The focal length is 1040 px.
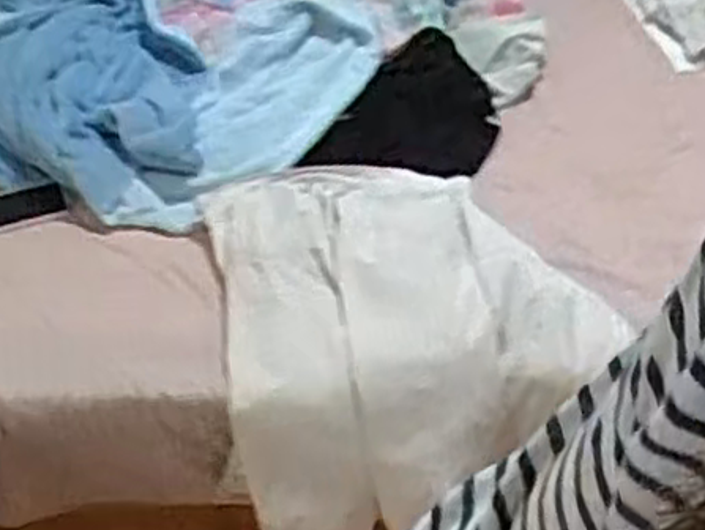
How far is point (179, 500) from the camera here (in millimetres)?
1462

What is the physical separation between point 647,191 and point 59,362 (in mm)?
960

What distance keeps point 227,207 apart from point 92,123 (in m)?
0.259

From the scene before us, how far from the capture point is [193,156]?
1.608 meters

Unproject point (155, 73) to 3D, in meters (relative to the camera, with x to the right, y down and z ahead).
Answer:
(-0.337, -0.323, 1.780)

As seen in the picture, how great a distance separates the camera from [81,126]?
159.4 cm

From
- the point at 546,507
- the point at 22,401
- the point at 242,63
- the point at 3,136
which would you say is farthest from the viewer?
the point at 242,63

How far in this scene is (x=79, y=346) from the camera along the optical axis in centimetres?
136.8

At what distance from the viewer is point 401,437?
1.354m

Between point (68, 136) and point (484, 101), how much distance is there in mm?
693

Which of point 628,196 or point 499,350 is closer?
point 499,350

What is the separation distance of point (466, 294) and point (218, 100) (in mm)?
636

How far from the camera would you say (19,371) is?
1.329 meters

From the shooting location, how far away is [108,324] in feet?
4.595

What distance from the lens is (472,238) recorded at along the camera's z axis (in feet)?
4.834

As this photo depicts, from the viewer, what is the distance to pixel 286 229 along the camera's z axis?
1.507 metres

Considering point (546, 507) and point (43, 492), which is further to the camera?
point (43, 492)

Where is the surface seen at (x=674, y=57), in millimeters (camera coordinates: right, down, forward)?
(558, -359, 2002)

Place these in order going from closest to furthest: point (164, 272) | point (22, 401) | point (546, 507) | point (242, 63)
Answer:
point (546, 507) → point (22, 401) → point (164, 272) → point (242, 63)

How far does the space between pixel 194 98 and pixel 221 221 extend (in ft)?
1.141

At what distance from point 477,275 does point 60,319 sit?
56.7 centimetres

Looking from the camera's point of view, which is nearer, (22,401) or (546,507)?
(546,507)

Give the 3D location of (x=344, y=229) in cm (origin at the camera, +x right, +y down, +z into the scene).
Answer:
(-1.5, -4.7, 147.5)
